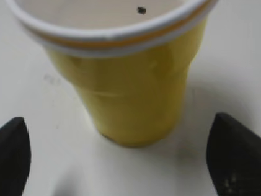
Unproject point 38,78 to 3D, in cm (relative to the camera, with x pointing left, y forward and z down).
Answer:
(5.4, 17.7, -1.1)

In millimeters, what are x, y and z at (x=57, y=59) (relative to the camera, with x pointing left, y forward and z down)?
(22, 91, -12)

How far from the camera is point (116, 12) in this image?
0.428 ft

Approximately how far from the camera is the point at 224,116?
146mm

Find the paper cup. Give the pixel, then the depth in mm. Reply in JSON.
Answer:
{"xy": [118, 46], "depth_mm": 79}

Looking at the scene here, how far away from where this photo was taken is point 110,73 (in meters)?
0.090

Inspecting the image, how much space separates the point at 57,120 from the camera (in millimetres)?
159

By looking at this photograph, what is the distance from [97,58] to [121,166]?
7.2 centimetres

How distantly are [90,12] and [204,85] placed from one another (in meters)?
0.073

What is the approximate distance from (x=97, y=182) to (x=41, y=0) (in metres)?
0.081

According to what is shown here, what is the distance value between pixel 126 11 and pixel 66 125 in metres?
0.066

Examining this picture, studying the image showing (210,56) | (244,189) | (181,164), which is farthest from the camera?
(210,56)

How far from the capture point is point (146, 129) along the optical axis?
0.431 feet

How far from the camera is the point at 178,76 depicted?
4.26 inches

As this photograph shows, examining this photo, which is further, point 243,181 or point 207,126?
point 207,126

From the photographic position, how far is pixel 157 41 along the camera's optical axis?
8.1 cm

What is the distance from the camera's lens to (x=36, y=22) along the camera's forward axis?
0.082 m
